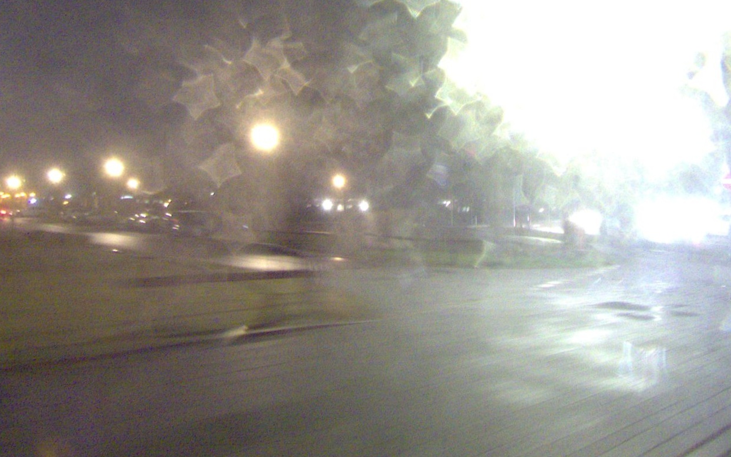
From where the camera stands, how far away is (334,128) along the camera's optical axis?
38056mm

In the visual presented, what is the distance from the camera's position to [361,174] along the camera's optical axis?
125 ft

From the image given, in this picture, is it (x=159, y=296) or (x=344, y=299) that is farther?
(x=344, y=299)

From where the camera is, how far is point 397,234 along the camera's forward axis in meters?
20.7

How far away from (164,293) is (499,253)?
38.6 ft

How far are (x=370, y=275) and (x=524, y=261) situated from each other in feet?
18.2

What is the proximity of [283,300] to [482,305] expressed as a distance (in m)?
2.99

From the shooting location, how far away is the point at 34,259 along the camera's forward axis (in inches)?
597

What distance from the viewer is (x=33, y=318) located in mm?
6532

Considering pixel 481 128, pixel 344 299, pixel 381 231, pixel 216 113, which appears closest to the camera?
pixel 344 299

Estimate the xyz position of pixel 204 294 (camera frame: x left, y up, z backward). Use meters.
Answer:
(2.46, -0.96, -8.83)

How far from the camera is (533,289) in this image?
35.6 feet

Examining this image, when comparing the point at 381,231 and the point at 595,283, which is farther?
the point at 381,231

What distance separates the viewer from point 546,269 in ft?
46.9

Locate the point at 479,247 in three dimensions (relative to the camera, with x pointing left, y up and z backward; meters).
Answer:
(-3.82, -0.60, -19.83)

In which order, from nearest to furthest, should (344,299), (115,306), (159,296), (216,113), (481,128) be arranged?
1. (115,306)
2. (159,296)
3. (344,299)
4. (481,128)
5. (216,113)

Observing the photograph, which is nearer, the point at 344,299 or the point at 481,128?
the point at 344,299

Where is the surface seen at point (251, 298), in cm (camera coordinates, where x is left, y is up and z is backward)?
(168, -99, -852)

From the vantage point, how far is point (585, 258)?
16563 millimetres

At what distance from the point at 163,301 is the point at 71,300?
124 centimetres

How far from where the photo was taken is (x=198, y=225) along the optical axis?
109 feet

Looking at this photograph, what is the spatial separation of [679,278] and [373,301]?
788 centimetres

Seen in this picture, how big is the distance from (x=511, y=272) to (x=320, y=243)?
1080cm
